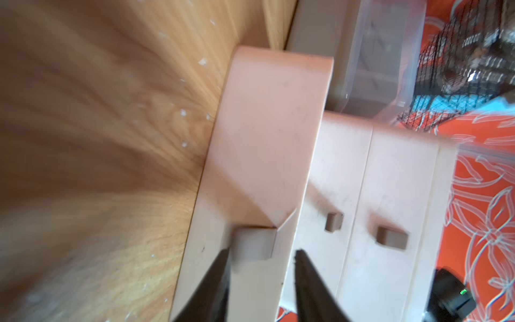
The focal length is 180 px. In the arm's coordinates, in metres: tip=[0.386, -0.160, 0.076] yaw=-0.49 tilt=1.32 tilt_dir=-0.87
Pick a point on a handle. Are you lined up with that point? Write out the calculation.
Handle: at (254, 244)
Where the gripper would land if lowered vertically: (163, 227)
Error right in the picture ≈ 0.011 m
Error up in the picture ≈ -0.018 m
Picture right, in the arm's axes = (cos(yaw), sin(yaw)) = (cos(-0.49), sin(-0.49)) = (0.882, -0.471)
Picture up, in the arm's axes = (-sin(yaw), cos(yaw)) = (0.471, 0.882)
Move = error right × picture right + error up × picture up = 0.011 × (0.882, -0.471) + (-0.018) × (0.471, 0.882) = (0.001, -0.021) m
New position = tip + move = (0.386, -0.160) + (0.001, -0.021) = (0.387, -0.181) m
Distance to move = √(0.001² + (-0.021)²) = 0.021 m
Lined up (within 0.02 m)? 0.021 ≥ 0.02, so no
